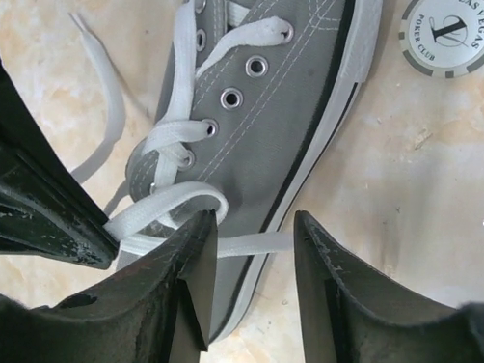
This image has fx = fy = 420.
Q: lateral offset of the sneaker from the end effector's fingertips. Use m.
0.010 to the right
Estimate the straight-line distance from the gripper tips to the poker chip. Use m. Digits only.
0.113
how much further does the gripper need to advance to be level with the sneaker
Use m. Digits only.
0.068
